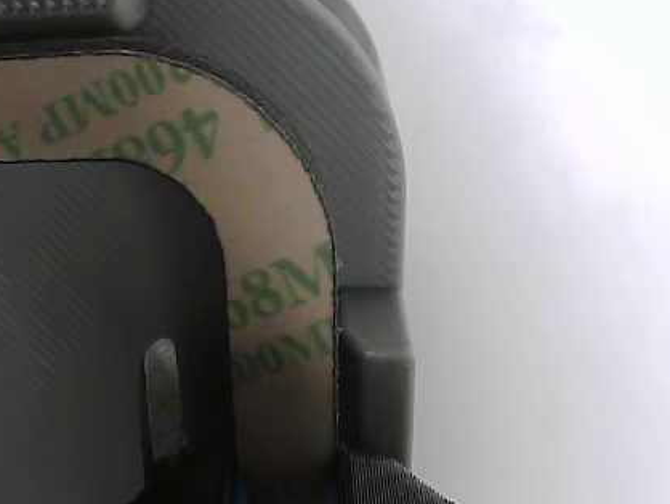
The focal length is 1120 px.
Q1. Figure out the depth difference between the surface at (x=568, y=307) and the closer surface at (x=79, y=8)
[cm]
A1. 9.1 centimetres

Q2. i need the depth for the surface at (x=88, y=5)
[cm]
A2. 11.1 centimetres

Q3. What distance is the surface at (x=7, y=427) from the camera at? [cm]
A3. 14.9 centimetres

Q4. Given the surface at (x=459, y=186) and the surface at (x=58, y=459), return the one farther from the camera.
A4. the surface at (x=459, y=186)

Q5. what's the real distance the surface at (x=58, y=459) to the surface at (x=7, y=427)
[cm]
A5. 0.9 centimetres

Q6. Checking: how far is the surface at (x=614, y=26) from my camera right now? [cm]
A6. 18.5 centimetres

